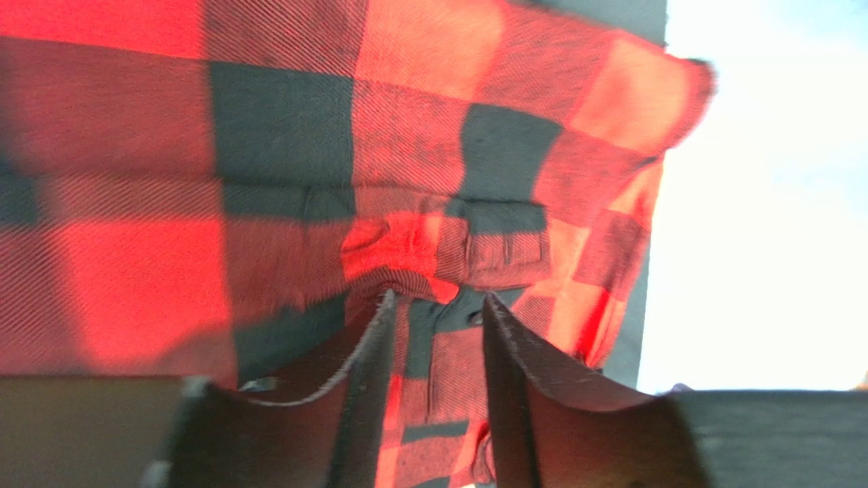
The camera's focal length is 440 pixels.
How far is the flannel laterally from where the fingertips are? Round it.
Maybe 5 cm left.
What's the along-axis gap between the gripper tips and the flannel? Round it.
Roughly 2 cm ahead of the tips.
